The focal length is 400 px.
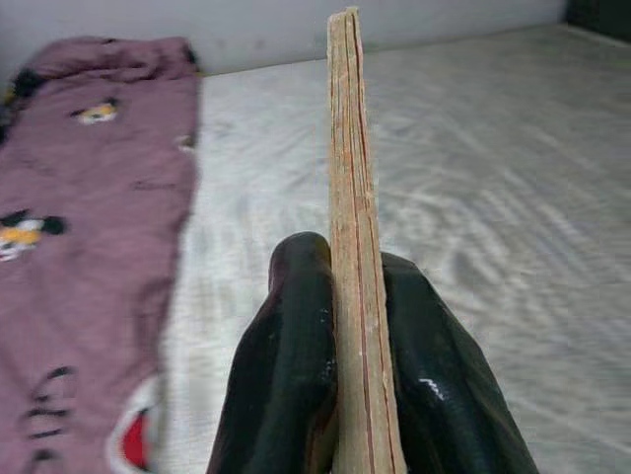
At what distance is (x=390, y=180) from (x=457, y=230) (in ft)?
0.55

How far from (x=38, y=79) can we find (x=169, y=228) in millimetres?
795

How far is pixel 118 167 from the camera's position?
785mm

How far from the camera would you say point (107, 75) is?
109.7 cm

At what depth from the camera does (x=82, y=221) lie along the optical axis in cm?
65.9

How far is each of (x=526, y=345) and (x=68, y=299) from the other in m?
0.57

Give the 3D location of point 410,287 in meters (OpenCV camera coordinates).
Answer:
(0.017, 0.009, 0.074)

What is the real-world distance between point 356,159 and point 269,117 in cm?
91.4

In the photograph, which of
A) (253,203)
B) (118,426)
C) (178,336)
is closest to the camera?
(118,426)

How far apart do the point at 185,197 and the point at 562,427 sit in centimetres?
62.2

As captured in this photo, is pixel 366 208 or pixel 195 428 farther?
pixel 195 428

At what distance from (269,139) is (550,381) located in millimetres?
683

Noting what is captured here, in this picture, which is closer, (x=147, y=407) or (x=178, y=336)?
(x=147, y=407)

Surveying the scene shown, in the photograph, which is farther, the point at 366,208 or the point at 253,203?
the point at 253,203

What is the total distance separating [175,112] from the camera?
0.95 meters

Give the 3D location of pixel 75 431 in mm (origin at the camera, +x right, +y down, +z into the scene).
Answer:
(-232, 186, 384)

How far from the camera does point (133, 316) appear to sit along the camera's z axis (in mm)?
484

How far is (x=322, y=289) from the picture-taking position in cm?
7.1

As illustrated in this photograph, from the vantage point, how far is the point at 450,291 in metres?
0.52

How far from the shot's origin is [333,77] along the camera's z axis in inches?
5.11

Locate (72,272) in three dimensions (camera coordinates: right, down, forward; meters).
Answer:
(-0.347, 0.050, 0.566)

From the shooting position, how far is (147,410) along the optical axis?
40.0cm

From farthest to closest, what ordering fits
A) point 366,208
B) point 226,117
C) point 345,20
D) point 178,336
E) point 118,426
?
1. point 226,117
2. point 178,336
3. point 118,426
4. point 345,20
5. point 366,208
